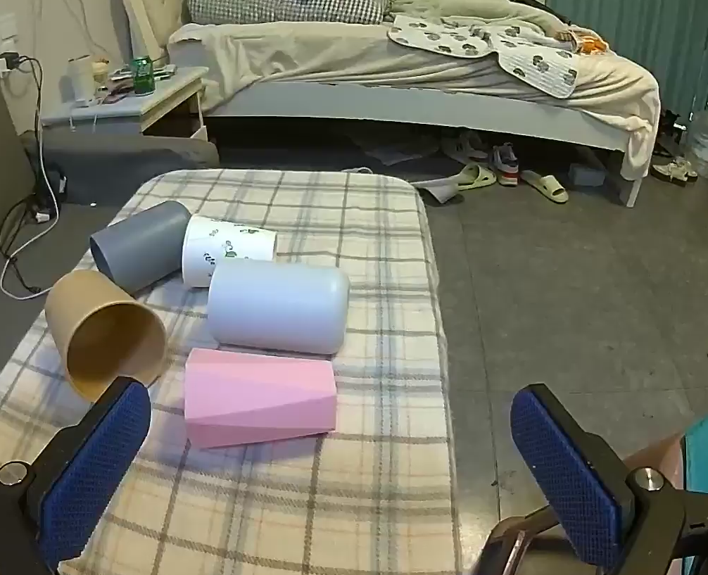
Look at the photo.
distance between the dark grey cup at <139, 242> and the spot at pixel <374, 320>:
230 millimetres
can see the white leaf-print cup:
yes
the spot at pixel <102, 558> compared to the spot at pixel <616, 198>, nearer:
the spot at pixel <102, 558>
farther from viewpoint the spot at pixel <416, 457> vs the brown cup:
the brown cup
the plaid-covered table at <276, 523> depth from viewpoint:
242 millimetres
